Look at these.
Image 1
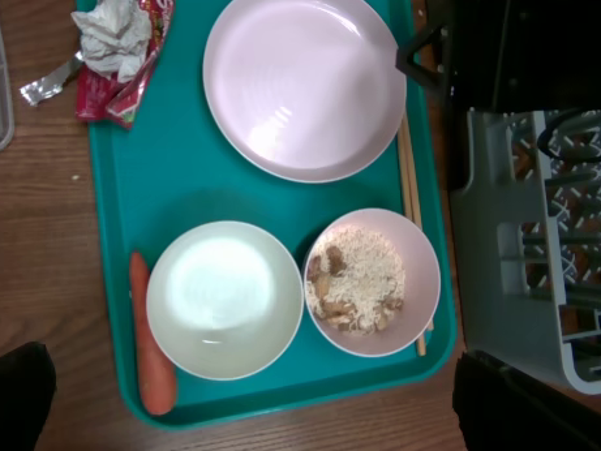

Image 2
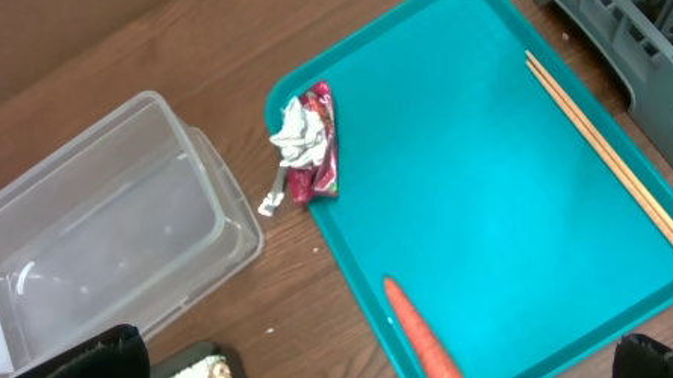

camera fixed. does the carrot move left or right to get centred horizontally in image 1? right
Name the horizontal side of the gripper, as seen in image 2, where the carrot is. right
